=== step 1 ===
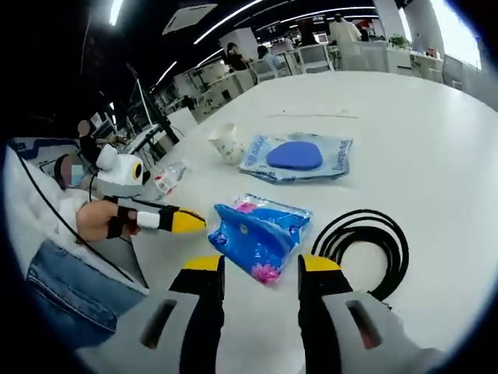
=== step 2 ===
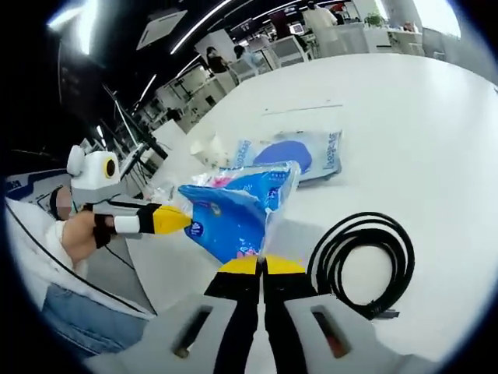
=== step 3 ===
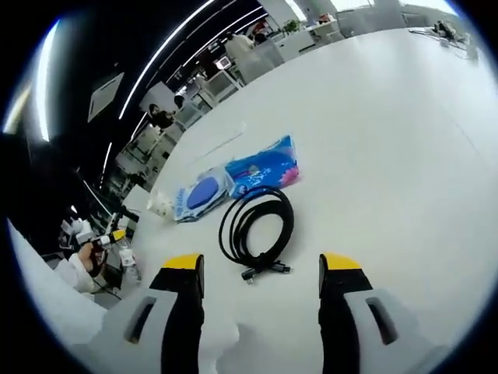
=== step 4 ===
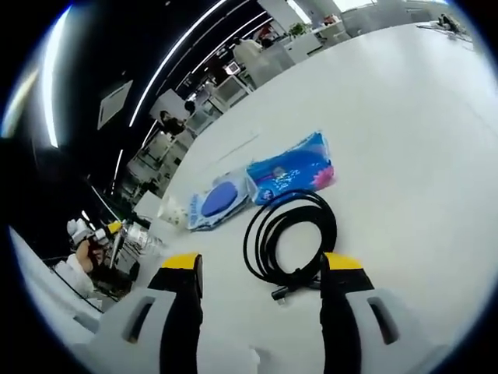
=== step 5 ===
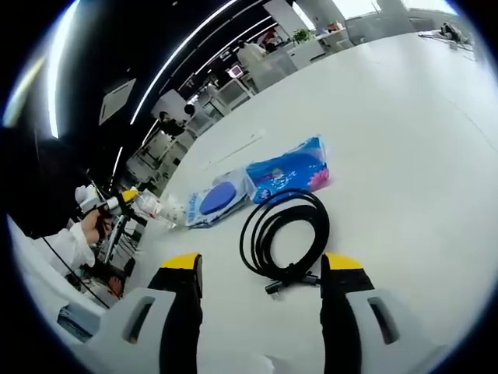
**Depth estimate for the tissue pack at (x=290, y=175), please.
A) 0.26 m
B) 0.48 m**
A) 0.26 m

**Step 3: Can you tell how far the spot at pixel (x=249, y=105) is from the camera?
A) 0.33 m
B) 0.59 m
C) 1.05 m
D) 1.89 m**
B) 0.59 m

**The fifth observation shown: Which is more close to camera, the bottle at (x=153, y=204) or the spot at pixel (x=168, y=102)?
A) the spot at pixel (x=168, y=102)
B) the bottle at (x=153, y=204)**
B) the bottle at (x=153, y=204)

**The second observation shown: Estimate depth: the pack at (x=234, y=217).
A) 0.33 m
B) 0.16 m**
B) 0.16 m

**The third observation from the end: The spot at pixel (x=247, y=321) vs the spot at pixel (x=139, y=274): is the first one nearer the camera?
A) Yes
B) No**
A) Yes

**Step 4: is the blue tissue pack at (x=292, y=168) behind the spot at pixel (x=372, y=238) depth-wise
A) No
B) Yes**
B) Yes

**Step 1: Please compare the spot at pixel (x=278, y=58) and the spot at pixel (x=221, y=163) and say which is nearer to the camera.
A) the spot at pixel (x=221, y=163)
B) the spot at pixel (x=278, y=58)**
A) the spot at pixel (x=221, y=163)

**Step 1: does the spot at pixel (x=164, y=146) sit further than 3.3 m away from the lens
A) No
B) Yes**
A) No

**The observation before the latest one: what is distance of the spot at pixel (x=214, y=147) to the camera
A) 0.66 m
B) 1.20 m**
A) 0.66 m

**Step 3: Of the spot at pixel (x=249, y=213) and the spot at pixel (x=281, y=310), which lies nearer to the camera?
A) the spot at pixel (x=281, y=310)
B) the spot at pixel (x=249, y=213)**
A) the spot at pixel (x=281, y=310)

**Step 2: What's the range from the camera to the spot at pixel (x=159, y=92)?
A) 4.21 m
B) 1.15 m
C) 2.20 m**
A) 4.21 m

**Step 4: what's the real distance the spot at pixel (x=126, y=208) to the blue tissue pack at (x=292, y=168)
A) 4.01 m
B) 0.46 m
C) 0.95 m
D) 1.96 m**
C) 0.95 m

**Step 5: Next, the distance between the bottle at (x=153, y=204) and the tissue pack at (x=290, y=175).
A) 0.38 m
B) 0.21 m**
A) 0.38 m

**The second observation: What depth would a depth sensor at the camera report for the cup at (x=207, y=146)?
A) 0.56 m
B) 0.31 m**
B) 0.31 m

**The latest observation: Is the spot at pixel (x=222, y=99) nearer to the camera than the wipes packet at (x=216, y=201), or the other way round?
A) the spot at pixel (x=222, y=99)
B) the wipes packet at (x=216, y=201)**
B) the wipes packet at (x=216, y=201)

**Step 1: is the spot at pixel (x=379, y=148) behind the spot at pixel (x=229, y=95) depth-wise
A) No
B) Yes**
A) No

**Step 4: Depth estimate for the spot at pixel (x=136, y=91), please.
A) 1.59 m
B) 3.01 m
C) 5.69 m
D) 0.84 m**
B) 3.01 m

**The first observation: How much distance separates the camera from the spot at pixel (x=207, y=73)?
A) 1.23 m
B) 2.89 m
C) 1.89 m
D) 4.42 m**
D) 4.42 m

